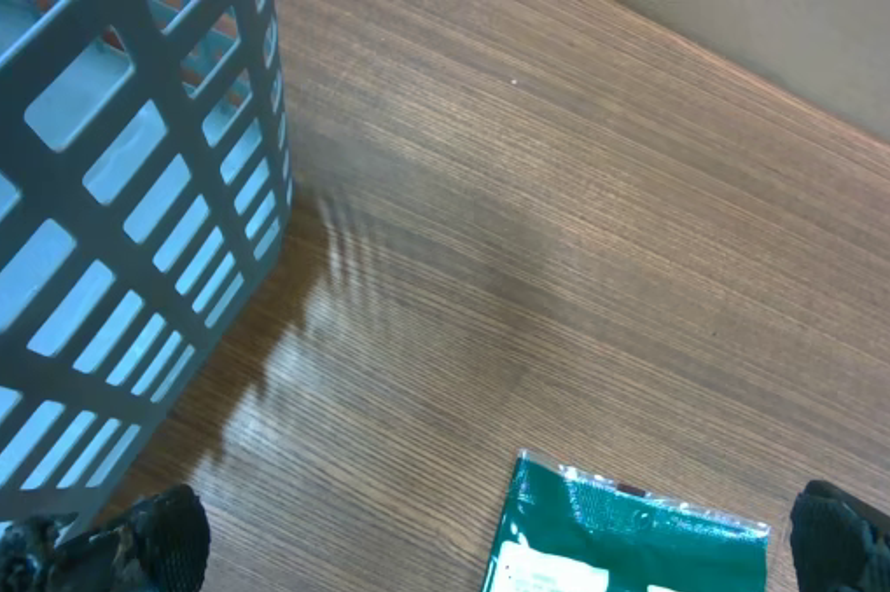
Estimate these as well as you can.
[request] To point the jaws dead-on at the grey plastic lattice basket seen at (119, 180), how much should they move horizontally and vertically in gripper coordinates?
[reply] 9.8 cm to the left; 4.0 cm up
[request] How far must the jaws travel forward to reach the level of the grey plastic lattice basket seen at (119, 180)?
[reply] ~7.4 cm
